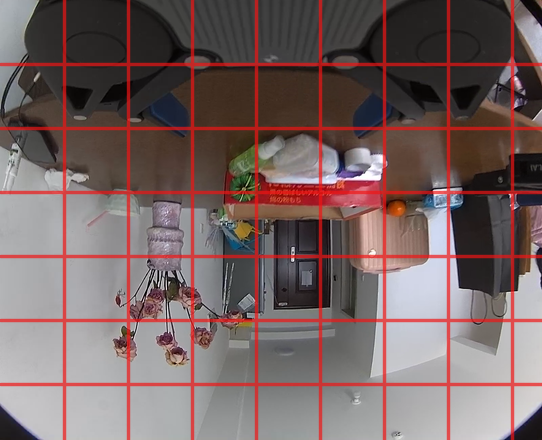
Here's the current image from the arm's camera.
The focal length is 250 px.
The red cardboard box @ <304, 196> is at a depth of 0.47 m.
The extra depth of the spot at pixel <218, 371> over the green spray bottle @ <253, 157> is 2.09 m.
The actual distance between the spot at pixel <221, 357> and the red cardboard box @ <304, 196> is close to 3.09 m.
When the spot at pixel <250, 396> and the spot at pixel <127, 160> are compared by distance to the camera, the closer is the spot at pixel <127, 160>.
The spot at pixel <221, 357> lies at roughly 2.67 m from the camera.
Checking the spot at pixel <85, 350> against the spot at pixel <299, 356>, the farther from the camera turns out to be the spot at pixel <299, 356>.
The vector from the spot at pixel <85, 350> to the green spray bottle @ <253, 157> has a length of 0.75 m.
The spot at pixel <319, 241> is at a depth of 4.95 m.
